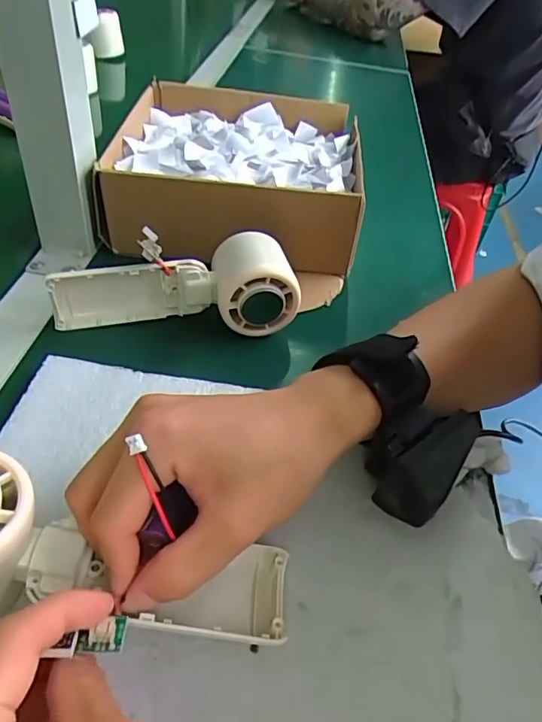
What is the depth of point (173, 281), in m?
0.339
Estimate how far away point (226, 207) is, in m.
0.447
